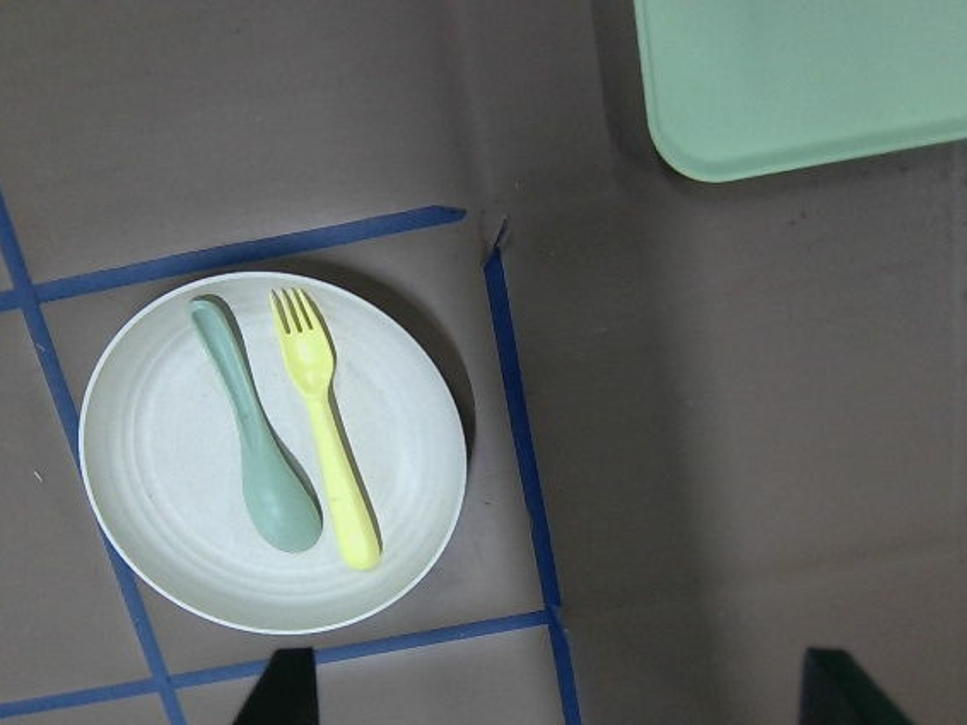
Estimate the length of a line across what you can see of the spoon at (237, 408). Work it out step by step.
True size ~ 14.9 cm
Edges: (190, 303), (301, 549)
Size in the image = sqrt((301 - 190)**2 + (549 - 303)**2) = 270 px
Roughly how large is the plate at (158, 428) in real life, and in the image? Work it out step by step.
True size ~ 19.9 cm
Edges: (98, 366), (447, 540)
Size in the image = sqrt((447 - 98)**2 + (540 - 366)**2) = 390 px
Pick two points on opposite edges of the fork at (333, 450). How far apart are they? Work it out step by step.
True size ~ 15.7 cm
Edges: (291, 290), (364, 567)
Size in the image = sqrt((364 - 291)**2 + (567 - 290)**2) = 286 px
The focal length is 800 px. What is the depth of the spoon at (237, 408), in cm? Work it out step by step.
Distance from the camera = focal length * true size / size in the image = 800 * 14.9 / 270 = 44.1 cm
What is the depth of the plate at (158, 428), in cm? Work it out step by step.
Distance from the camera = focal length * true size / size in the image = 800 * 19.9 / 390 = 40.8 cm
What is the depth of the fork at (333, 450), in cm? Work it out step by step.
Distance from the camera = focal length * true size / size in the image = 800 * 15.7 / 286 = 43.9 cm
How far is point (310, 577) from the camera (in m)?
0.458
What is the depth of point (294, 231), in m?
0.404
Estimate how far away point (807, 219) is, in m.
0.406
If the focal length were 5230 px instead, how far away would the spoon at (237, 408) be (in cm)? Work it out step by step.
Distance from the camera = focal length * true size / size in the image = 5230 * 14.9 / 270 = 288.6 cm
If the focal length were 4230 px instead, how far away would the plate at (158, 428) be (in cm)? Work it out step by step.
Distance from the camera = focal length * true size / size in the image = 4230 * 19.9 / 390 = 215.8 cm
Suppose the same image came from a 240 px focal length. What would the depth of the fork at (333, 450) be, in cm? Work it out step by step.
Distance from the camera = focal length * true size / size in the image = 240 * 15.7 / 286 = 13.2 cm
